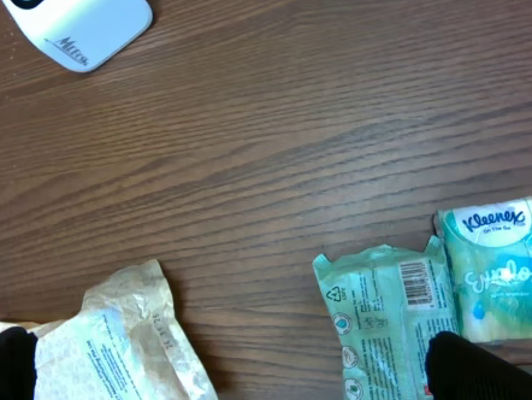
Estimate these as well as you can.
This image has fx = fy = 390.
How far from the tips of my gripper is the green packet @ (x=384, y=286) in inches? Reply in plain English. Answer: 6.4 in from the fingertips.
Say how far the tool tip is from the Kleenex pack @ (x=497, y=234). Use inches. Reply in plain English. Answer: Roughly 7.1 in.
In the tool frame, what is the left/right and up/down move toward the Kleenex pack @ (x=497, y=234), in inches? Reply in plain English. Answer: To line the gripper up with the Kleenex pack @ (x=497, y=234) in its own frame, it should move 5.4 in to the right and 1.2 in down.
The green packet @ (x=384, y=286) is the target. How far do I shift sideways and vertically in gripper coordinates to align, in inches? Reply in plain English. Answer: Move the gripper 3.3 in to the right and 2.7 in down.
